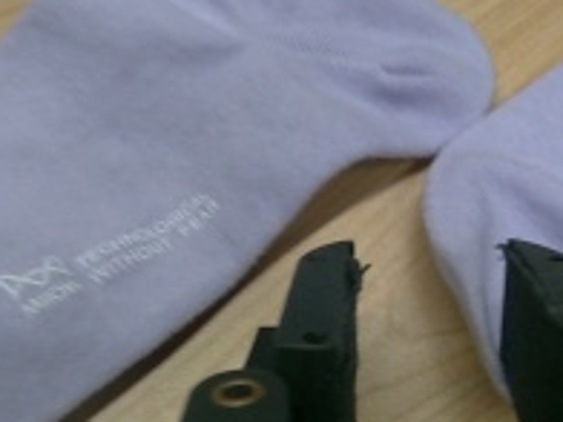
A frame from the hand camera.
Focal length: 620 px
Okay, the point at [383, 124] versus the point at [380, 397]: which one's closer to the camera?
The point at [380, 397] is closer to the camera.
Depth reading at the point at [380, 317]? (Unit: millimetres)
The point at [380, 317] sits about 123 millimeters away.
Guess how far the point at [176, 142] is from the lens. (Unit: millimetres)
About 140 millimeters.
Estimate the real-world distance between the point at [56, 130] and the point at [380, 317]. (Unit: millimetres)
Looks like 81 millimeters.
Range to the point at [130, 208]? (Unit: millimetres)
The depth is 134 millimeters.
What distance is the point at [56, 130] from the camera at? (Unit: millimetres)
143 millimeters from the camera.
